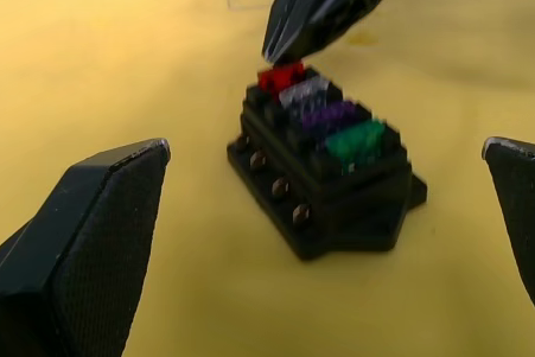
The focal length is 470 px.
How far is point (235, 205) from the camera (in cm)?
17.4
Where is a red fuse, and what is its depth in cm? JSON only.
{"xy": [274, 80], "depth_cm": 17.7}
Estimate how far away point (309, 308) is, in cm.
13.8
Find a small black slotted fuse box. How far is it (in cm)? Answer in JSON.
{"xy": [326, 169], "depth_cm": 14.4}
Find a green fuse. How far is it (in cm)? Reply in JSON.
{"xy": [356, 145], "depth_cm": 14.9}
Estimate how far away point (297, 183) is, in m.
0.157
